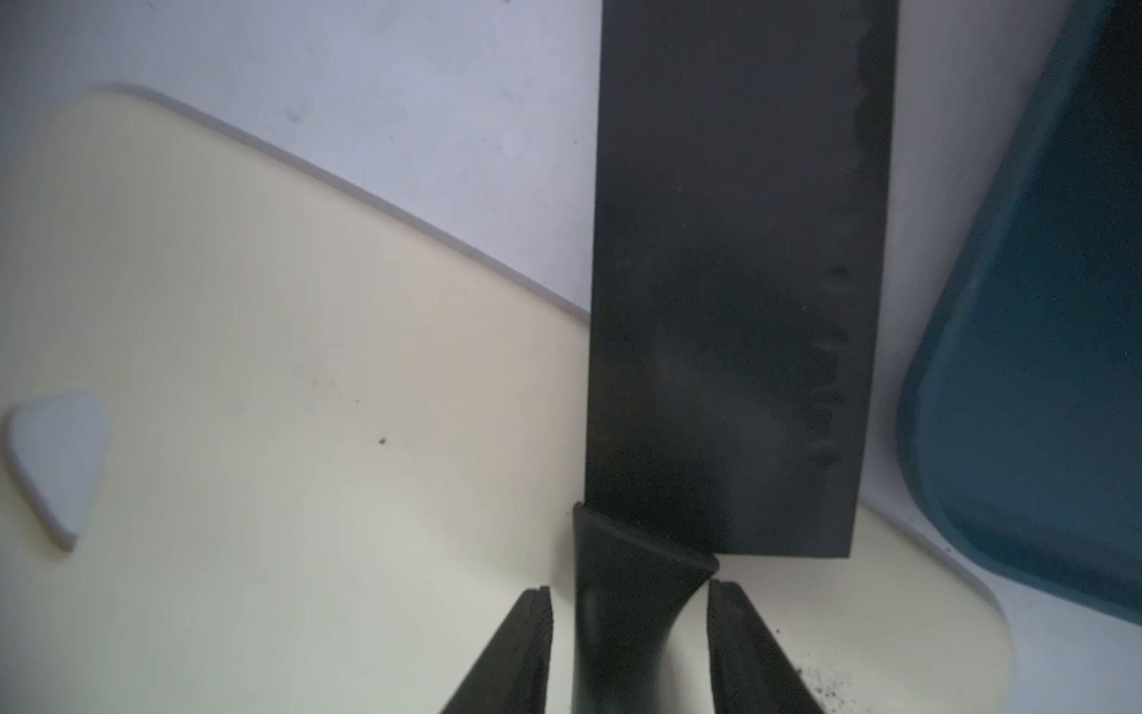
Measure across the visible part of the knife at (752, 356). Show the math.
Physical size ~ 7.0 cm
Edge pixels: (590, 348), (872, 363)
Size in pixels = sqrt((872 - 590)**2 + (363 - 348)**2) = 282 px
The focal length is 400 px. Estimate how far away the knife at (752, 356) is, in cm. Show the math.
Depth = focal length * physical size / size in pixels = 400 * 7.0 / 282 = 9.9 cm
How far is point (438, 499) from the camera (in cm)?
10.9
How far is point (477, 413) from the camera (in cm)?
10.5
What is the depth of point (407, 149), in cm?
9.8
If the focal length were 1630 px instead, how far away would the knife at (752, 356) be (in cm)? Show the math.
Depth = focal length * physical size / size in pixels = 1630 * 7.0 / 282 = 40.5 cm
